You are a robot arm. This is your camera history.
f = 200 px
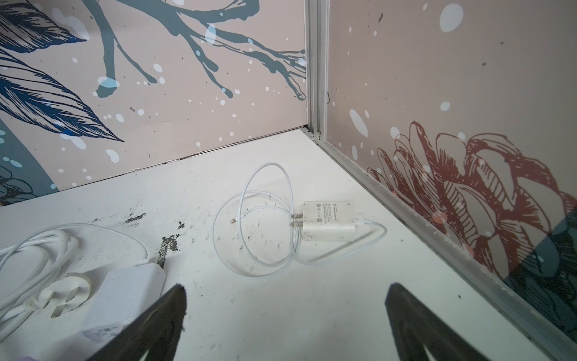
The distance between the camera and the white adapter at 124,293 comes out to 186mm.
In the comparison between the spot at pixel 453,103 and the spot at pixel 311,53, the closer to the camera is the spot at pixel 453,103.
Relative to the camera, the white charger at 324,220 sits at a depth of 235mm.
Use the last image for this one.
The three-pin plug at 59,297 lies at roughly 195mm from the camera.
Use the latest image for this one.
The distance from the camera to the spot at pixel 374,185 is 388mm.
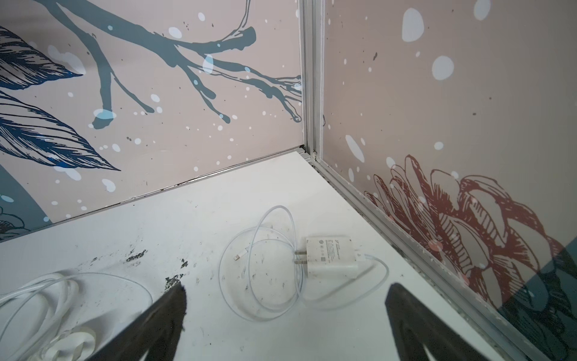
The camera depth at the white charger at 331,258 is 242mm.
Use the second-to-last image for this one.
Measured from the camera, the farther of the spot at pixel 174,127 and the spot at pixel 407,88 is the spot at pixel 174,127.
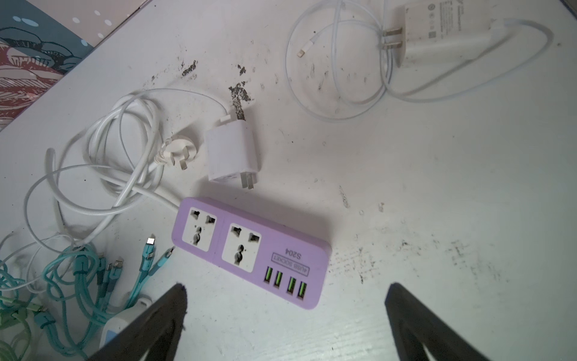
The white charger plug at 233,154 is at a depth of 203mm.
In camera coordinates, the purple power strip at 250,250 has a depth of 183mm.
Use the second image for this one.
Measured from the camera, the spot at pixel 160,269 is 277mm away.
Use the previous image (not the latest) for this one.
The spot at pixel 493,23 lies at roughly 176mm from the camera.
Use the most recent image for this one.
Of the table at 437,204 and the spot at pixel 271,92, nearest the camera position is the table at 437,204.
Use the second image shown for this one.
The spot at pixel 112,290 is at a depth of 259mm.
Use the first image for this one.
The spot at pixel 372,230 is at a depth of 250mm.
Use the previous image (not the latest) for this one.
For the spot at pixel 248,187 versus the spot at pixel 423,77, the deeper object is the spot at pixel 248,187.
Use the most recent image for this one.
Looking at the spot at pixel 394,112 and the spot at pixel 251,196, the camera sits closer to the spot at pixel 394,112.
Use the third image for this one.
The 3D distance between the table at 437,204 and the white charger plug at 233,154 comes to 190mm.
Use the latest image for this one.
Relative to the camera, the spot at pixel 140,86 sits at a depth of 293mm.
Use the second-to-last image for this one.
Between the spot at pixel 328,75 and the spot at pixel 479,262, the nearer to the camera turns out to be the spot at pixel 479,262.
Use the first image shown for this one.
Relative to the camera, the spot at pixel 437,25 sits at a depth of 222mm.
